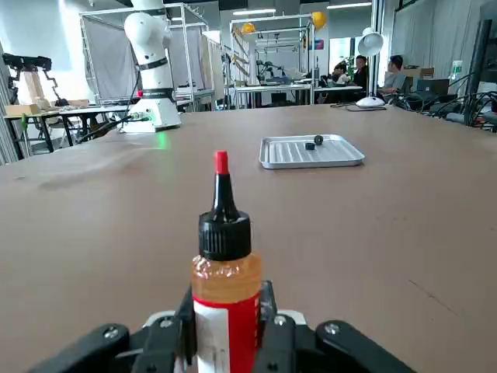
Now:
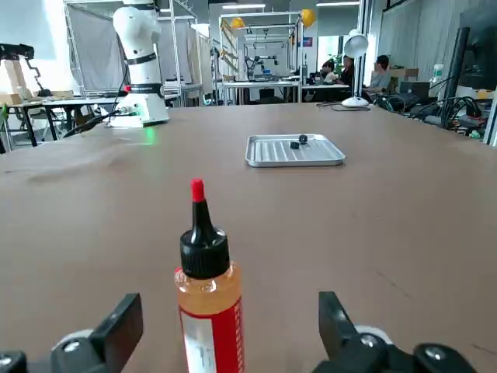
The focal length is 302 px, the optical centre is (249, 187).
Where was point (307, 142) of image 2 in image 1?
[322, 143]
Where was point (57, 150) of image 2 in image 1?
[70, 156]
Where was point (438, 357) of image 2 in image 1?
on the gripper
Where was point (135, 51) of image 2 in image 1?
[146, 56]
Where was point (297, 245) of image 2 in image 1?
[318, 251]
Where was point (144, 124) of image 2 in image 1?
[157, 129]
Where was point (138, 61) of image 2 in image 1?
[150, 66]
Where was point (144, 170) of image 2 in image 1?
[155, 174]
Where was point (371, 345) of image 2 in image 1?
on the gripper
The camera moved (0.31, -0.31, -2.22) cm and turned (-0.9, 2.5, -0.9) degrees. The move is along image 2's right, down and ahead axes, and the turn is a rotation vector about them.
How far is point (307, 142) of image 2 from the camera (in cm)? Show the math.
Same point in image 1: (322, 143)
Lens distortion: small
Corrected for the turn = (322, 143) rotated by (0.9, -2.5, 0.9) degrees = (309, 140)
Shift in x = 309 − 307 = 2 px, too small to triangulate
Estimated depth ≈ 76.6 cm
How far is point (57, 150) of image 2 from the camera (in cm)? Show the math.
Same point in image 1: (70, 156)
Lens distortion: small
Corrected for the turn = (70, 156) rotated by (0.9, -2.5, 0.9) degrees = (52, 147)
Shift in x = 52 − 57 = -5 px, too small to triangulate
Estimated depth ≈ 79.7 cm
